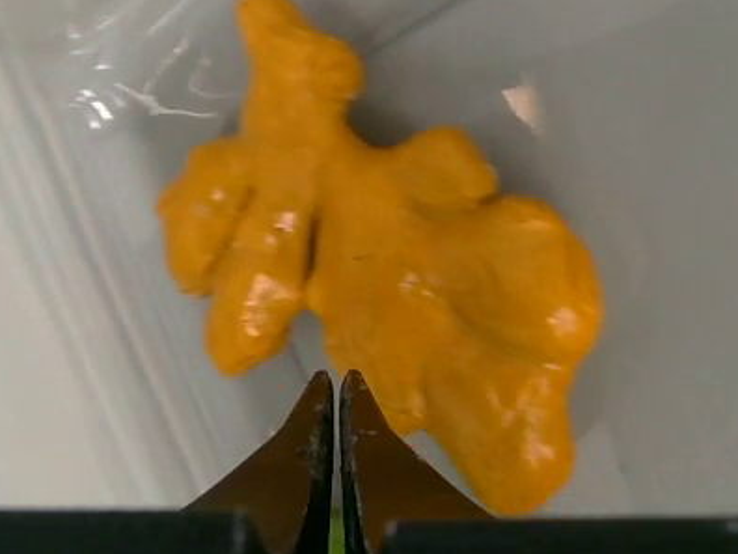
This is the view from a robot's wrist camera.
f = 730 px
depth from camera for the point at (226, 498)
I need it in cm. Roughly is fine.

It's 8 cm away.

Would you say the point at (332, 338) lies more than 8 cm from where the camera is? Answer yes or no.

Yes.

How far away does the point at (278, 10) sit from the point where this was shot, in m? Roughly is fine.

Approximately 0.17 m.

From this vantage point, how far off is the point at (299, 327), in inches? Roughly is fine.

Looks like 8 in.

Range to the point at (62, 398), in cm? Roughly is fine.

About 30 cm.

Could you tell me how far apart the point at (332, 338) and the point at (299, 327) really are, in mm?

Close to 36 mm.

